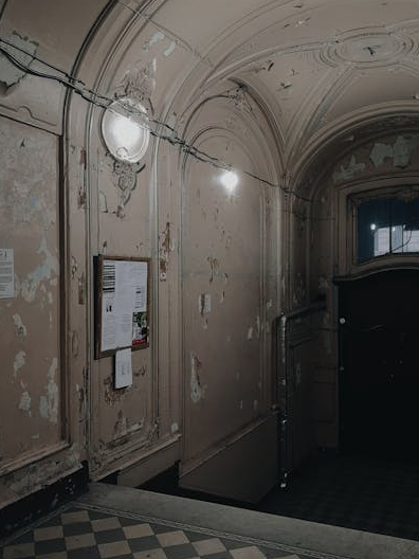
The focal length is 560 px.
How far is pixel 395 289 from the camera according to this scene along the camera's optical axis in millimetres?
7891

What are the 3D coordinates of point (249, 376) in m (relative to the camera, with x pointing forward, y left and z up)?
(6.32, -0.45, -1.10)

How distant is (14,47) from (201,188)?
96.1 inches

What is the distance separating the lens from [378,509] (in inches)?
249

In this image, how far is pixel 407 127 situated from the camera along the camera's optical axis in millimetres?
7443

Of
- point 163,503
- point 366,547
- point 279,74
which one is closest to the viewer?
point 366,547

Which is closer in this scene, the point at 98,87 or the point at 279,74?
the point at 98,87

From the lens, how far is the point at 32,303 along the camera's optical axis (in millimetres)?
3313

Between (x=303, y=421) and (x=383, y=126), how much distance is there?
4223 mm

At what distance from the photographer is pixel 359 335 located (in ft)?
26.8

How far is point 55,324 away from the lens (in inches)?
137

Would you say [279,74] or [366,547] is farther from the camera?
[279,74]

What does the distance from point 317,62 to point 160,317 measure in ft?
9.64

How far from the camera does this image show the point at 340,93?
6134 mm

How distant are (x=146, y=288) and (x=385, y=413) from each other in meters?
5.15

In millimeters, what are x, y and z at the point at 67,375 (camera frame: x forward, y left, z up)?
(3547, 895, -603)

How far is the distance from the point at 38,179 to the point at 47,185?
75 millimetres

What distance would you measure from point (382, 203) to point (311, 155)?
1.58 meters

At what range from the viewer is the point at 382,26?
4.58 meters

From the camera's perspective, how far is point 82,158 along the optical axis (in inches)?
144

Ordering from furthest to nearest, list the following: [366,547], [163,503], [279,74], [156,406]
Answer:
[279,74], [156,406], [163,503], [366,547]

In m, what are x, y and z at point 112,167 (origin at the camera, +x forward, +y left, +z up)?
(3.94, 0.68, 0.78)

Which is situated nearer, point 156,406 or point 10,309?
point 10,309
